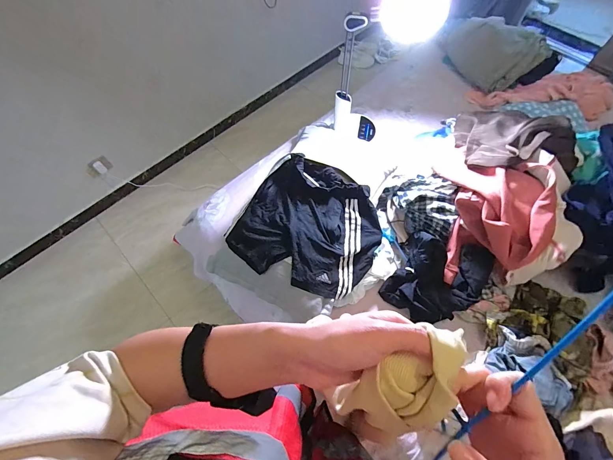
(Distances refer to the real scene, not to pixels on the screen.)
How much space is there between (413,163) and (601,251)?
0.579 meters

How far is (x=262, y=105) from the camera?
1.856 metres

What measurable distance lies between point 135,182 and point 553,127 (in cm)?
181.4

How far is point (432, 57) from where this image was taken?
4.590 feet

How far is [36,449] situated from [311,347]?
0.640 ft

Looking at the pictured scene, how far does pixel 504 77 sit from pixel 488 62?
9.5cm

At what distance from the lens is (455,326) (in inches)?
36.20

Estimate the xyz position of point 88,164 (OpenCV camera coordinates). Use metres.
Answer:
(-0.991, -0.296, 1.361)

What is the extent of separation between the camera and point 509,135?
0.913 m

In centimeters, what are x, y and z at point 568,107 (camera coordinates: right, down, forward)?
(101.8, -47.8, 116.7)

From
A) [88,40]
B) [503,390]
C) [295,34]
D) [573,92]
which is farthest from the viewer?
[295,34]

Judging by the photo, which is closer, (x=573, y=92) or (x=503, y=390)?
(x=503, y=390)

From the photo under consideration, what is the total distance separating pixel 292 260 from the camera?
2.881 ft

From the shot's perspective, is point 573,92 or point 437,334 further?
point 573,92

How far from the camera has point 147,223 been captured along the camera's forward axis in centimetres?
162.5

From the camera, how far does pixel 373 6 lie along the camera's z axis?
1.825 metres

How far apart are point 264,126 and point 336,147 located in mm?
628

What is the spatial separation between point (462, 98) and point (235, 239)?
1076mm

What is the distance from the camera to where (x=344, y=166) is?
1113mm

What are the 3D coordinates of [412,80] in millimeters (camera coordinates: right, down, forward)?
(445, -625, 1255)

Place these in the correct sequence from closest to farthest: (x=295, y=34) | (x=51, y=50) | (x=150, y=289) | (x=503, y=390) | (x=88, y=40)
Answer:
1. (x=503, y=390)
2. (x=51, y=50)
3. (x=88, y=40)
4. (x=150, y=289)
5. (x=295, y=34)

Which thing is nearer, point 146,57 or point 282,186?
point 282,186

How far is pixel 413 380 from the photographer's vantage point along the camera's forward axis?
0.737 feet
